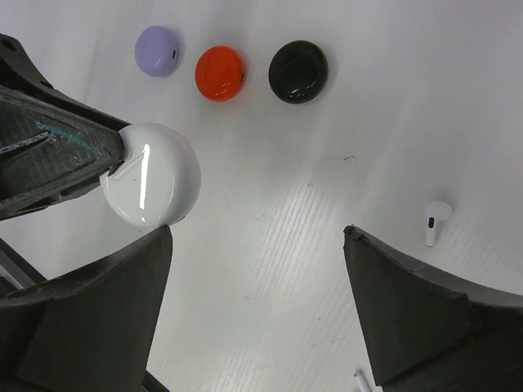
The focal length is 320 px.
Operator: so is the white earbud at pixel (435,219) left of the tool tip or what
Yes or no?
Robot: No.
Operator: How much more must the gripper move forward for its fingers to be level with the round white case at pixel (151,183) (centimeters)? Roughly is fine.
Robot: 1 cm or so.
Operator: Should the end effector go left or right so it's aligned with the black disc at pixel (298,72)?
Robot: Pretty sure it's right.
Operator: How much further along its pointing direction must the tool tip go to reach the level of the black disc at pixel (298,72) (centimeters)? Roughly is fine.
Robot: Something like 15 cm.
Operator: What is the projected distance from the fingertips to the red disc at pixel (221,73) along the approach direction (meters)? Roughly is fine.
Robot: Roughly 0.18 m ahead of the tips.
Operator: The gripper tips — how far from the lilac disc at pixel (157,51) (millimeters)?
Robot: That's about 251 mm.
